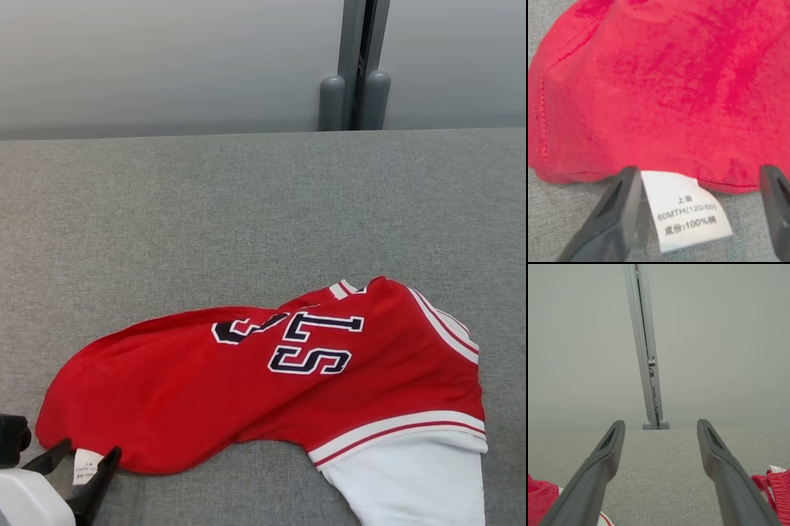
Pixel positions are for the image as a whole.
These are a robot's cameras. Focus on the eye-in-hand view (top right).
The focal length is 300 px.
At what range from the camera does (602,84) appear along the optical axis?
5.15 inches

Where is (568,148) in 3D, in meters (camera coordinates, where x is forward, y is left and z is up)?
(0.134, 0.037, -0.007)

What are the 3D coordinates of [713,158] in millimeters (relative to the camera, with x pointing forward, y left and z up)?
(140, -25, -13)

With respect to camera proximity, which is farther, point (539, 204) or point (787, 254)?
point (539, 204)

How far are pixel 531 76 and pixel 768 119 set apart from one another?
113 mm

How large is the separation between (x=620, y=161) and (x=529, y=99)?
5.3cm

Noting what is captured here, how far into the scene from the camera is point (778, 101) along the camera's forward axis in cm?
14.5

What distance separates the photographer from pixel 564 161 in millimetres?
136

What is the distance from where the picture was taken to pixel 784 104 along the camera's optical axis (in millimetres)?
145

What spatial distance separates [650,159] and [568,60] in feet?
0.197

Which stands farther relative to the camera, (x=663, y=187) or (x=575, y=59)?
(x=575, y=59)

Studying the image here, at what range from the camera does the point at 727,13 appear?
14.4 cm

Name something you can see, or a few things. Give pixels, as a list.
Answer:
- white care label (686, 210)

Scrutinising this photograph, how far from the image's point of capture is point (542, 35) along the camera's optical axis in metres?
0.170

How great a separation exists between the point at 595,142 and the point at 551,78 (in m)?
0.037

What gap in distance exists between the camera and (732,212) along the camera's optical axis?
0.147 metres

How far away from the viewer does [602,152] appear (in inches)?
5.05
